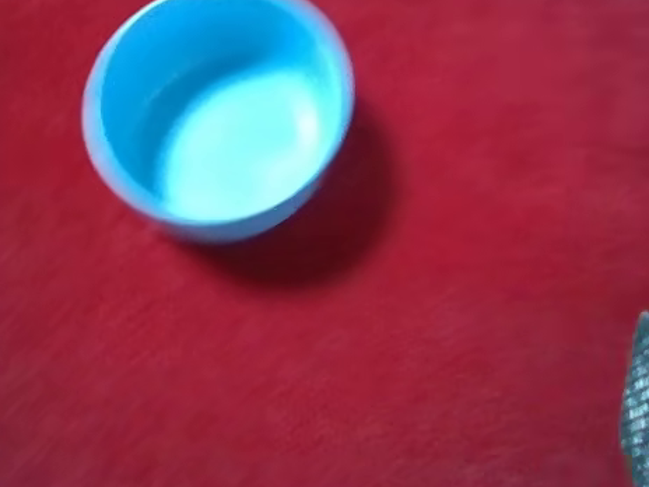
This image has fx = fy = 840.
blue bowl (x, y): (x=95, y=115)
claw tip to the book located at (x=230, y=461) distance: Not in the image
